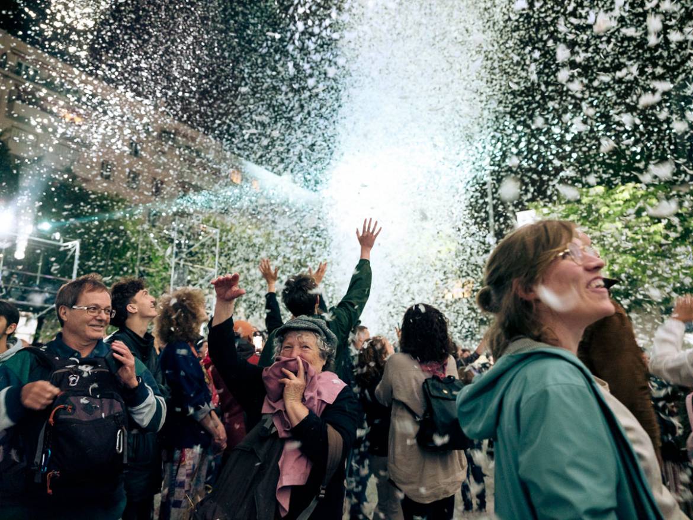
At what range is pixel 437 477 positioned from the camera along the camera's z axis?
3.44 meters

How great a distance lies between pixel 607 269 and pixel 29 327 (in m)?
20.0

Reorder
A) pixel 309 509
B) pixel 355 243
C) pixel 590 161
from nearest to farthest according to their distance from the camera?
pixel 309 509 < pixel 590 161 < pixel 355 243

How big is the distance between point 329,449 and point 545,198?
72.0 ft

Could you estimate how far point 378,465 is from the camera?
448 centimetres

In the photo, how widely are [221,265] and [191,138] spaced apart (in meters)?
25.6

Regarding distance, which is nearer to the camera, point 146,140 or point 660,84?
point 660,84

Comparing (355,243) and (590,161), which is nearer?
(590,161)

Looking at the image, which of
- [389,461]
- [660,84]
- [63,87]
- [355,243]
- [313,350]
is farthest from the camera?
[63,87]

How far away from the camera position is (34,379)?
2.47 metres

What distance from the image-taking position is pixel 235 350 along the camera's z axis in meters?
2.88

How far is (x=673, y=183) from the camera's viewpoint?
16.0m

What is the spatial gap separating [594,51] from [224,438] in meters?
14.8

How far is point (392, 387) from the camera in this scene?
3.77 metres

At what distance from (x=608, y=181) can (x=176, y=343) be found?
18.4m

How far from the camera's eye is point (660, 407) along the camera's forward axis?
436 centimetres

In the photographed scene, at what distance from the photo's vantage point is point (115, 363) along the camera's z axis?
276cm

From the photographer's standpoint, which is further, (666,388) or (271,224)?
(271,224)

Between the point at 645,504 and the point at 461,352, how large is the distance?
7546mm

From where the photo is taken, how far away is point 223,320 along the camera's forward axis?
2.90 metres

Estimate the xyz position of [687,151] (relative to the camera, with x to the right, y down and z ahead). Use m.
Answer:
(8.84, -2.80, 12.48)

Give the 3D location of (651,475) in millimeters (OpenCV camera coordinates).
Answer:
(893, 629, 1410)

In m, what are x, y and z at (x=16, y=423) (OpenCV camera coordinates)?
(-1.59, 0.79, 2.32)
